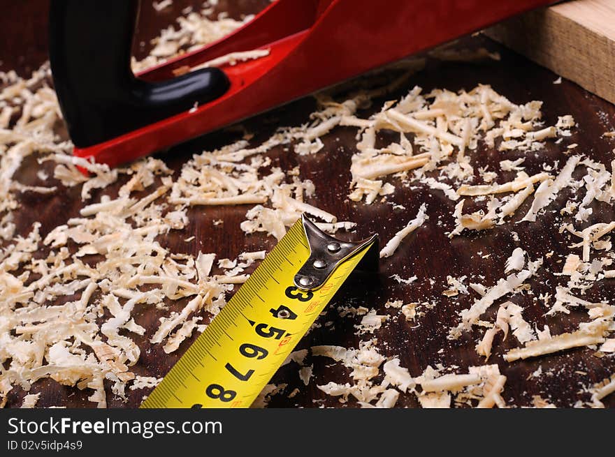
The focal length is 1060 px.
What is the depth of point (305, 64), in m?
0.400
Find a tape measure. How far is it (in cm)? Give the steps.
Location: (262, 321)
Endpoints: (176, 407), (375, 235)
Span in the image = √((375 − 176)² + (407 − 235)²) = 263 px
Real span ≈ 7.6 cm
Depth = focal length × real span ÷ span in the image = 1060 × 7.6 ÷ 263 = 30.6 cm
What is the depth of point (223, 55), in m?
0.440
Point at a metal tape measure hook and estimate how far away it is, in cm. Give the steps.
Location: (327, 255)
Endpoints: (293, 278), (377, 234)
Span in the image = √((377 − 293)² + (278 − 234)²) = 95 px
Real span ≈ 2.9 cm
Depth = focal length × real span ÷ span in the image = 1060 × 2.9 ÷ 95 = 32.4 cm
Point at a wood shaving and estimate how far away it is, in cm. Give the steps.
Location: (404, 232)
Endpoints: (380, 257), (426, 205)
Span in the image = √((426 − 380)² + (257 − 205)²) = 69 px
Real span ≈ 2.3 cm
Depth = focal length × real span ÷ span in the image = 1060 × 2.3 ÷ 69 = 35.3 cm
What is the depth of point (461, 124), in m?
0.390
